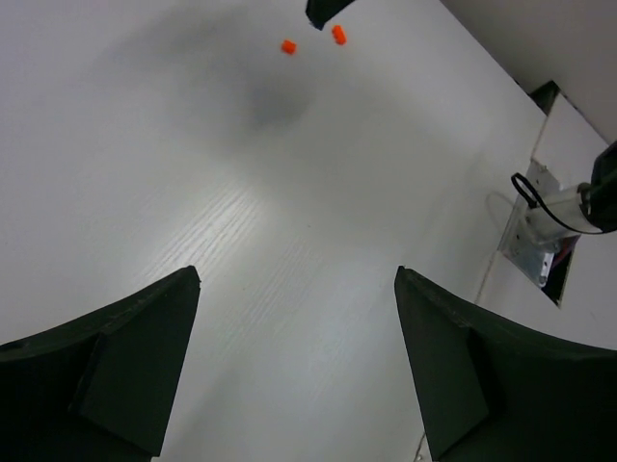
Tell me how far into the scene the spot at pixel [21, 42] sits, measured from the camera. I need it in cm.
Approximately 33.1 centimeters
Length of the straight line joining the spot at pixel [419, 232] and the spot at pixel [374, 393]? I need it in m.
Approximately 0.197 meters
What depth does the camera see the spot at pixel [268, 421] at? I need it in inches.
Approximately 13.0 inches
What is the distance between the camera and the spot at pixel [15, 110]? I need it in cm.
Approximately 31.4 centimeters
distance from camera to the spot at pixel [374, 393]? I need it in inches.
Approximately 15.0 inches
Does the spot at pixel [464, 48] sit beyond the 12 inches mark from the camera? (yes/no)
Yes
